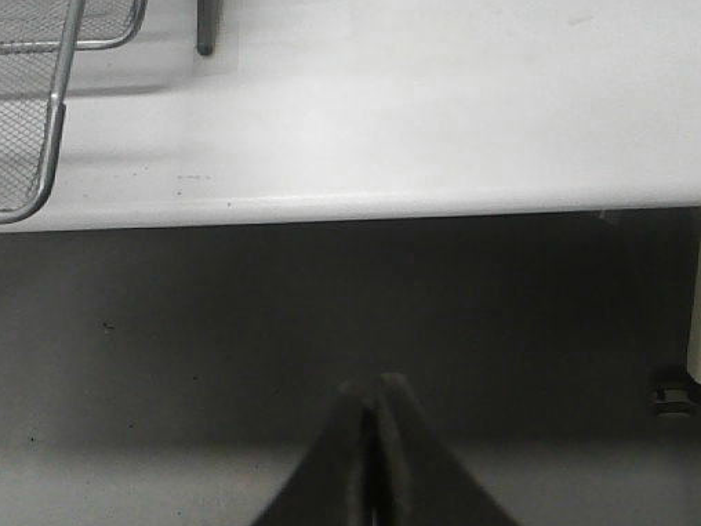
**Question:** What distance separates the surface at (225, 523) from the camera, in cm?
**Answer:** 108.2 centimetres

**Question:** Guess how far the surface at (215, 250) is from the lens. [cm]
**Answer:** 123.1 centimetres

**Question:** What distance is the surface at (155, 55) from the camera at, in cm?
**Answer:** 45.4 centimetres

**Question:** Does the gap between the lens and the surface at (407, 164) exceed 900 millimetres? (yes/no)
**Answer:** No

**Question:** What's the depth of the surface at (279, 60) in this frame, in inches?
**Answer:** 17.5 inches

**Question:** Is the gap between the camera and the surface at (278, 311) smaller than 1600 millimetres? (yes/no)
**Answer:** Yes

